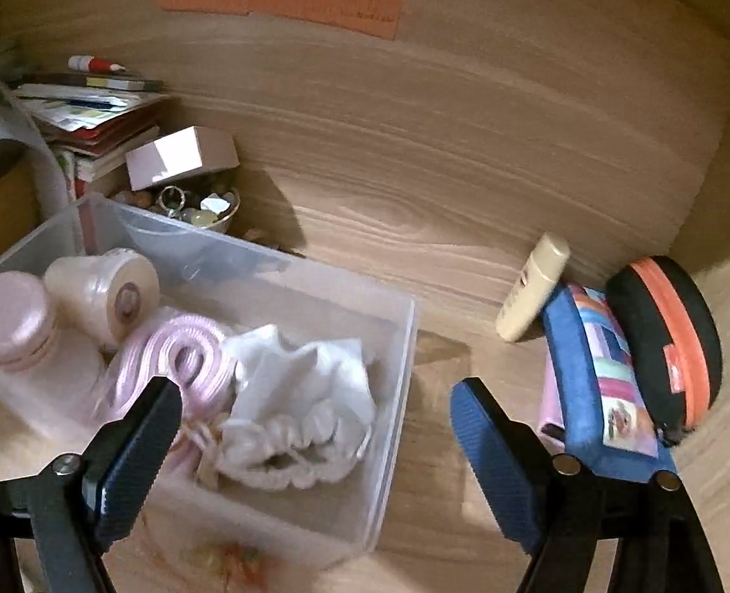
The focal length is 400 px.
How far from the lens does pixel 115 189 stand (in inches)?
10.65

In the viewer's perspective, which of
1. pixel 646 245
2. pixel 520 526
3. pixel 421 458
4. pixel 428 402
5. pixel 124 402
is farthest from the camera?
pixel 646 245

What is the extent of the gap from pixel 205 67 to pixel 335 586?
38.4cm

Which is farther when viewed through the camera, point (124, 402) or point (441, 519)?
point (441, 519)

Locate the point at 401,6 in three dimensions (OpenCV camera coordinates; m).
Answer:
(0.035, -0.212, 0.234)

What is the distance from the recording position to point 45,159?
21.8 cm

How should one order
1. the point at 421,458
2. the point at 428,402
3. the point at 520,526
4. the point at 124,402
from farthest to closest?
the point at 428,402 → the point at 421,458 → the point at 124,402 → the point at 520,526

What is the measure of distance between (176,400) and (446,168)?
10.97 inches

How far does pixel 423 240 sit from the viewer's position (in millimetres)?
354

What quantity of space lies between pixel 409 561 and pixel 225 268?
0.718ft

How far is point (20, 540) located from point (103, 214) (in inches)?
9.20

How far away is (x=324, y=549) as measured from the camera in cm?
12.2

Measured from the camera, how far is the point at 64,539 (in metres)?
0.042

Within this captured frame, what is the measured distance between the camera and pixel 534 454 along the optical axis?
0.078 meters

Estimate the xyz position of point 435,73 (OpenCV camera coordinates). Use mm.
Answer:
(59, -168, 264)

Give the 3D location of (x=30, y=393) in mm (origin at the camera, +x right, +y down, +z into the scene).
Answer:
(-143, 45, 122)

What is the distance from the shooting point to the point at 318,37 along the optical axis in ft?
0.840

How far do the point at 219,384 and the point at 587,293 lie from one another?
0.302m

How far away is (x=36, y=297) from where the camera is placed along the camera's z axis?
16.0 centimetres

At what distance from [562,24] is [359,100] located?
178 mm

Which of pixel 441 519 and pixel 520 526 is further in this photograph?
pixel 441 519

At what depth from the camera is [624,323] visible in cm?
27.5

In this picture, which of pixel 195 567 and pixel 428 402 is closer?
pixel 195 567
